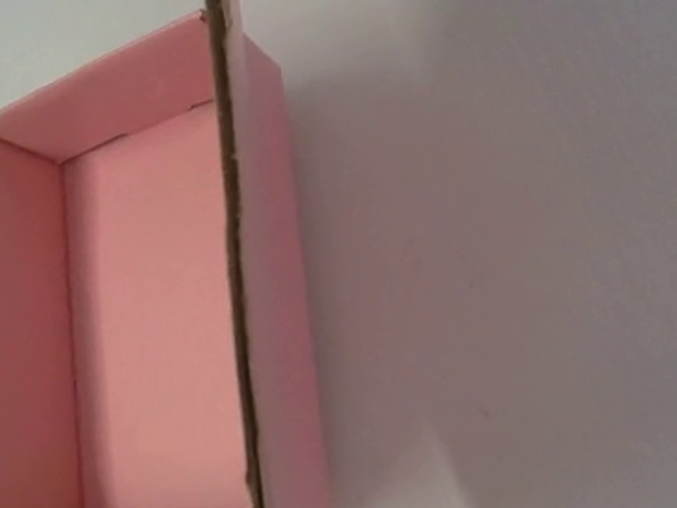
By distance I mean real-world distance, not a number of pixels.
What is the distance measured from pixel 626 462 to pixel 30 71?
0.901ft

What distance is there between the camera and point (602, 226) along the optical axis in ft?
0.67

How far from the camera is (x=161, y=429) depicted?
0.23 meters

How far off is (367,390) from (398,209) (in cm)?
5.7

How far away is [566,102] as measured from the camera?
215 mm

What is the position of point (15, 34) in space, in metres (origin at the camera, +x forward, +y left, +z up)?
(0.318, 0.143, 0.098)

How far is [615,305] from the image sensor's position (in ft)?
0.65

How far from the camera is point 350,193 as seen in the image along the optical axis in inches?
9.30

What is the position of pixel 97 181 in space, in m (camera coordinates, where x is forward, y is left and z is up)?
(0.254, 0.086, 0.026)

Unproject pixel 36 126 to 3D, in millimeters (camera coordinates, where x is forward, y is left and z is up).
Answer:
(240, 102, 43)

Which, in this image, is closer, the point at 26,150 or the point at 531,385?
the point at 531,385

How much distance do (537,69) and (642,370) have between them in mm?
92

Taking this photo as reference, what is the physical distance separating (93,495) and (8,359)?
0.05 meters

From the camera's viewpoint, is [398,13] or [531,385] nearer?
[531,385]

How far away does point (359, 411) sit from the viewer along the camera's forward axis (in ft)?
0.72

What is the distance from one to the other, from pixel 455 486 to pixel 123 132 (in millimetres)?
159

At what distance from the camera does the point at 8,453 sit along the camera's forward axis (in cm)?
21.2

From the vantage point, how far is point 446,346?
21.3cm

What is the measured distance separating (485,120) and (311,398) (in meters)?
0.10

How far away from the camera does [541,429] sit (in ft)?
0.65
